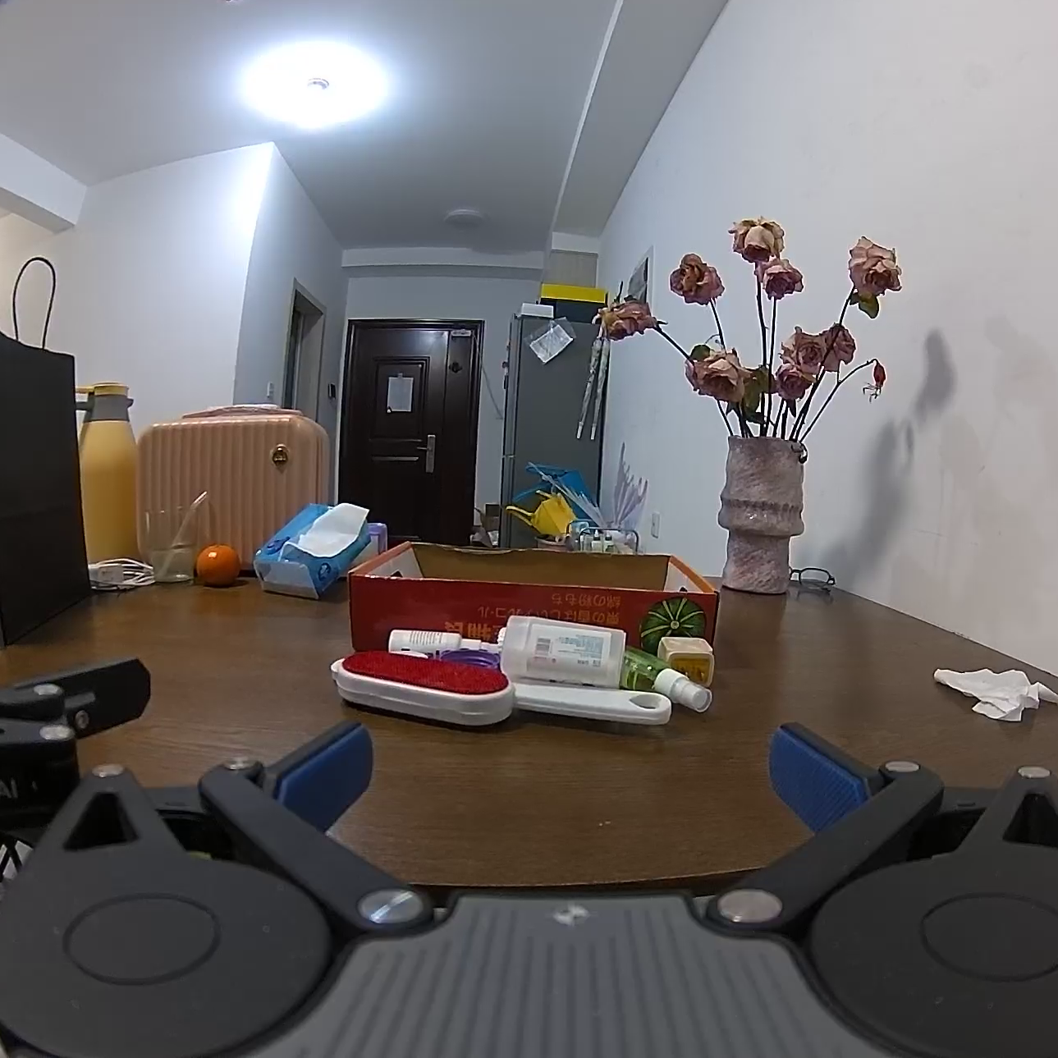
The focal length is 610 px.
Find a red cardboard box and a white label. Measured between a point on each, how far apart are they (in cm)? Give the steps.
Red cardboard box: pixel (418, 585), depth: about 51.4 cm
White label: pixel (560, 648), depth: about 41.2 cm
Difference across the image: about 13.1 cm
Depth difference = 51.4 - 41.2 = 10.2 cm
Straight-line distance = sqrt(difference across the image^2 + depth difference^2) = sqrt(13.1^2 + 10.2^2) = 16.6 cm
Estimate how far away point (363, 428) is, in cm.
483.2
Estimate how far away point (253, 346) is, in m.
2.804
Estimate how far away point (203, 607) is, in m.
0.630
